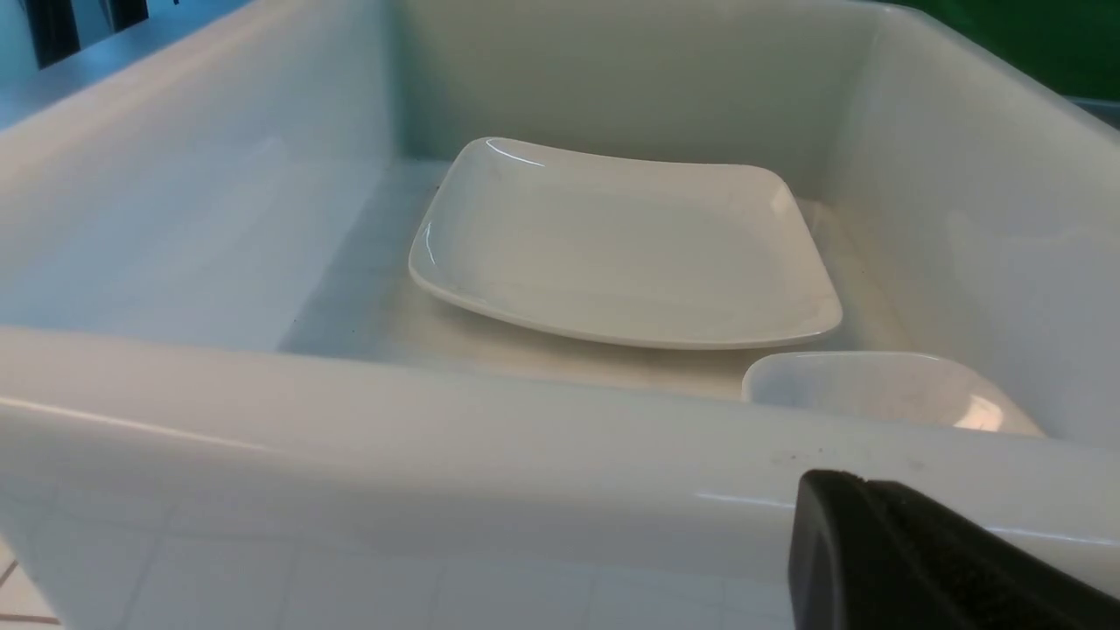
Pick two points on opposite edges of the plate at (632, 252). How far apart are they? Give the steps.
Physical span ≈ 22.9 cm
Opposite edges: (420, 225), (825, 270)
Span in the image = √((825 − 420)² + (270 − 225)²) = 407 px
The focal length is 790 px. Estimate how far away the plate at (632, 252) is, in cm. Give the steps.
Depth = focal length × physical span ÷ span in the image = 790 × 22.9 ÷ 407 = 44.4 cm
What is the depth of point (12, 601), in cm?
24.5
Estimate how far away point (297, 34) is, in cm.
38.1
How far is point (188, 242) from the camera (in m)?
0.30
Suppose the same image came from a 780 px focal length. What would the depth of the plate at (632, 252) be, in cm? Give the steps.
Depth = focal length × physical span ÷ span in the image = 780 × 22.9 ÷ 407 = 43.9 cm
